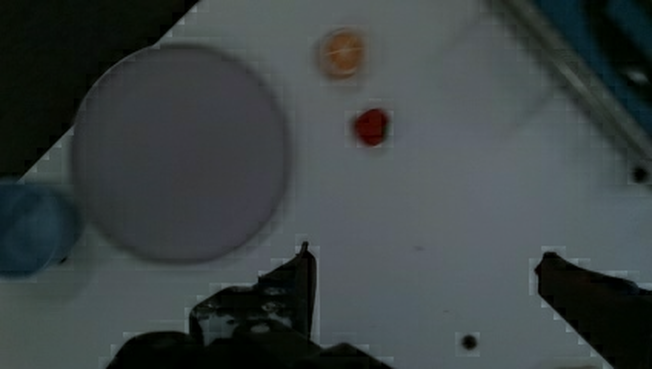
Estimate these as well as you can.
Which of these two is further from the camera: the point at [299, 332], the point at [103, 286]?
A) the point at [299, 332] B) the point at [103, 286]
B)
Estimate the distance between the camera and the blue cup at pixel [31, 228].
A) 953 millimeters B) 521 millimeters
B)
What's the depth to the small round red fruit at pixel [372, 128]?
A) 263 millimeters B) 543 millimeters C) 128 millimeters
B)
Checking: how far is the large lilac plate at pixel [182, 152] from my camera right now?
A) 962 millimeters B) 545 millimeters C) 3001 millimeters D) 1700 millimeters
B)
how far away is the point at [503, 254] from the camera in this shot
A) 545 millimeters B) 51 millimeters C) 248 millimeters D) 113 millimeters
A)
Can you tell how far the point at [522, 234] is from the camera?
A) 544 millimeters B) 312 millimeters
A)
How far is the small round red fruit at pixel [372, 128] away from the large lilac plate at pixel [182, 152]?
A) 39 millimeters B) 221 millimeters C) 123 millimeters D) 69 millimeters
B)
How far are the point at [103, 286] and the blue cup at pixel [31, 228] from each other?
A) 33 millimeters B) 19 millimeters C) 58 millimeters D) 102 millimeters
D)
